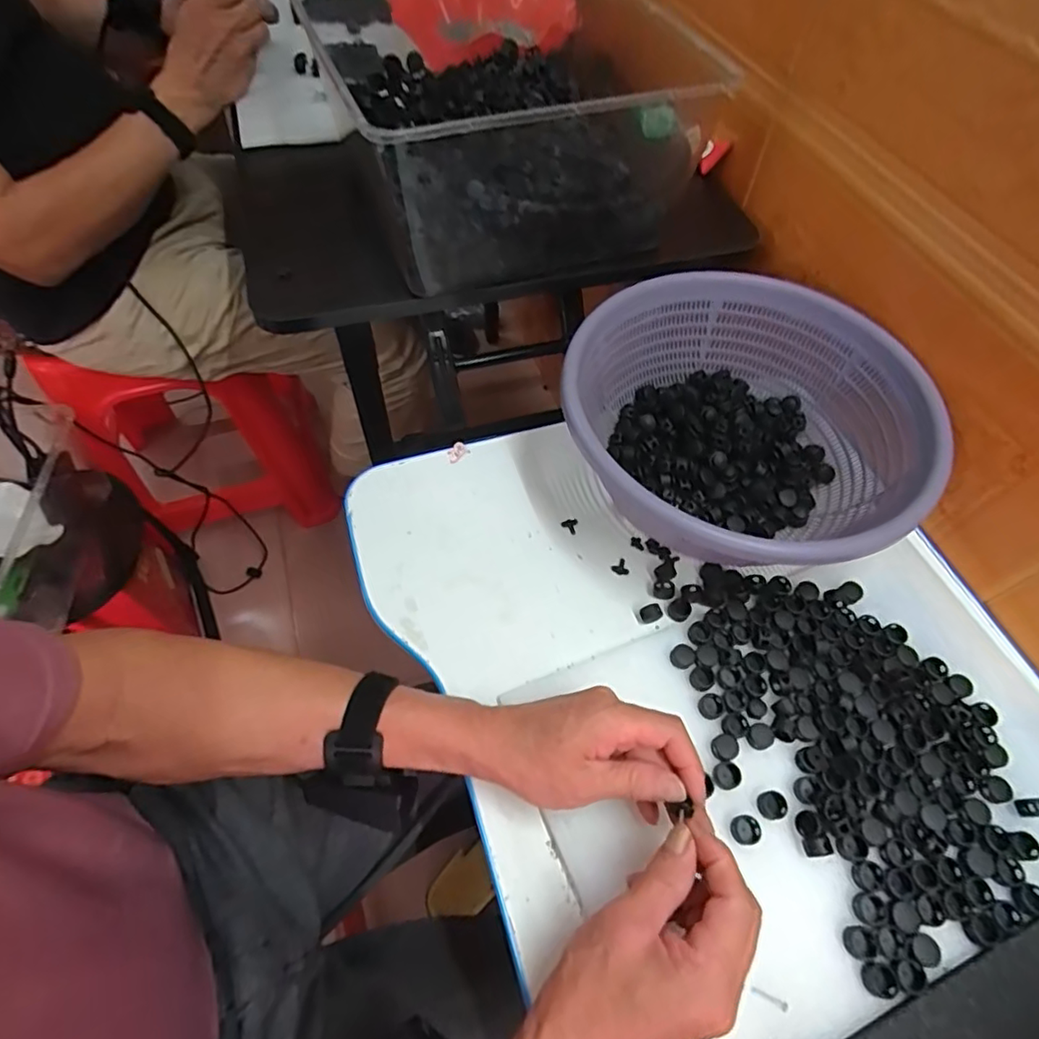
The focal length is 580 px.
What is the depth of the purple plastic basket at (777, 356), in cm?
49.6
